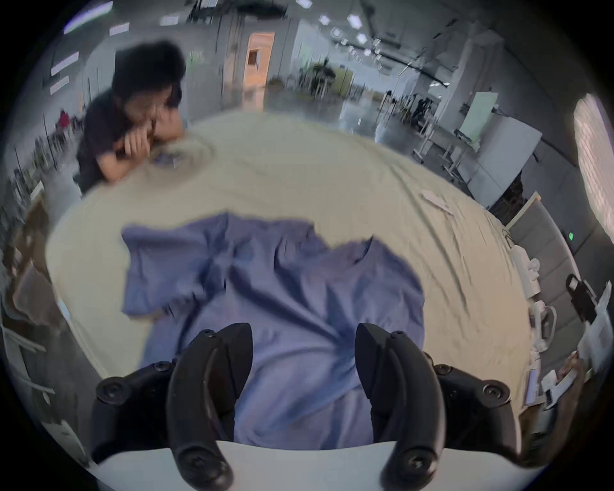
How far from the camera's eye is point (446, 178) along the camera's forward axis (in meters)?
2.387

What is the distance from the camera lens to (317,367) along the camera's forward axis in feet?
0.632

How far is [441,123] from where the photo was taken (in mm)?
3492

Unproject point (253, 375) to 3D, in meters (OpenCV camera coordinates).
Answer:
(-0.062, 0.151, 0.172)

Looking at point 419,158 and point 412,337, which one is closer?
point 412,337

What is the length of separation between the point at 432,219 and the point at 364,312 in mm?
411

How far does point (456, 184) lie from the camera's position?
94.10 inches

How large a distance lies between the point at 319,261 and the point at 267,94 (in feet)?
17.786

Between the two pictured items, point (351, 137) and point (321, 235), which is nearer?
point (321, 235)

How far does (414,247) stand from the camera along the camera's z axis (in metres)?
0.363

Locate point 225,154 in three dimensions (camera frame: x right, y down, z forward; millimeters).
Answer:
(-233, -262, 444)

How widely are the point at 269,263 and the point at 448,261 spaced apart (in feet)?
1.389

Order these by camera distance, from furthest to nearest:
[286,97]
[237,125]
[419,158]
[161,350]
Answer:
[286,97], [419,158], [237,125], [161,350]

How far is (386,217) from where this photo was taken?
1.326 feet

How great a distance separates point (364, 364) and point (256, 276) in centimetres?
16.7

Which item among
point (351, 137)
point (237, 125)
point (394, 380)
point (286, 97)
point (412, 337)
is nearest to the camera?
point (394, 380)

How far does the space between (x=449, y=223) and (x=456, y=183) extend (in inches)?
123.30

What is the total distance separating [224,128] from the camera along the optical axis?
1.910 feet

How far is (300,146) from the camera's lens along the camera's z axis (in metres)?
0.554

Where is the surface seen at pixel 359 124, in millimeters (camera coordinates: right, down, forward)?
(1042, -2427, 2986)

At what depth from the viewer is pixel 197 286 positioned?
0.672ft

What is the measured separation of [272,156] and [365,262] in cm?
39.2
